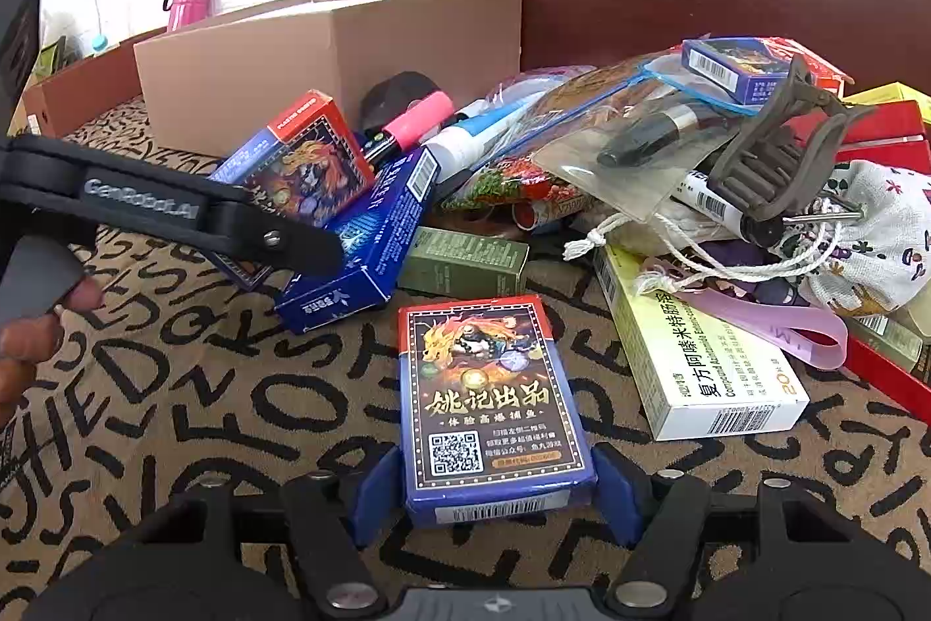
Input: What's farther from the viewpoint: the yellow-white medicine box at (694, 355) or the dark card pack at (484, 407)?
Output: the yellow-white medicine box
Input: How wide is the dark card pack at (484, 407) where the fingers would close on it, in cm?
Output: 4.6 centimeters
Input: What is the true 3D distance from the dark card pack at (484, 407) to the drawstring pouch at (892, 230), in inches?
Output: 7.0 inches
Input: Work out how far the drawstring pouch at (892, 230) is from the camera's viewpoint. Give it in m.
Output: 0.151 meters
